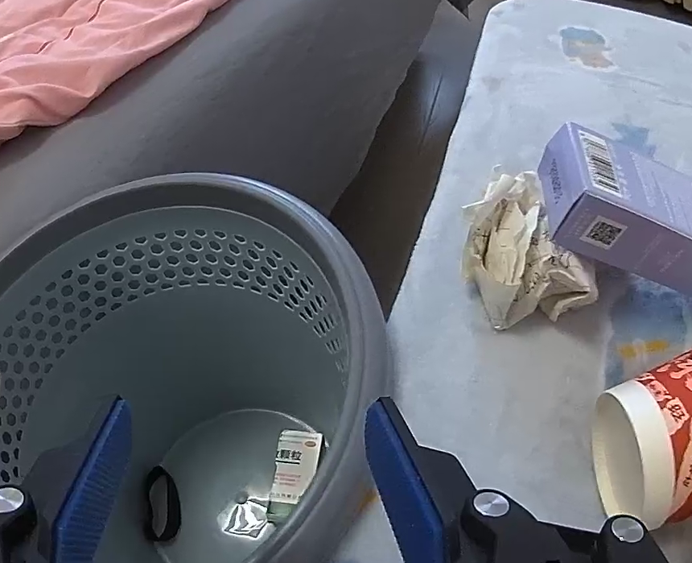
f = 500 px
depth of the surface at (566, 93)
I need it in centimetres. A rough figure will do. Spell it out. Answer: Thirty-two centimetres
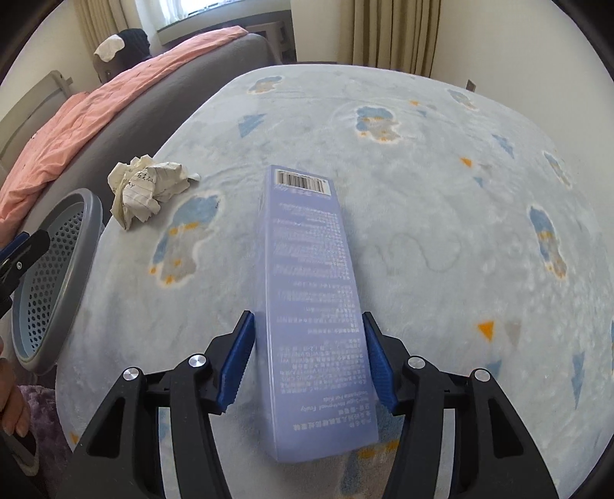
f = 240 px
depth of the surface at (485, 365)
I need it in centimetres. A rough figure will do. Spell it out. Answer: Eleven centimetres
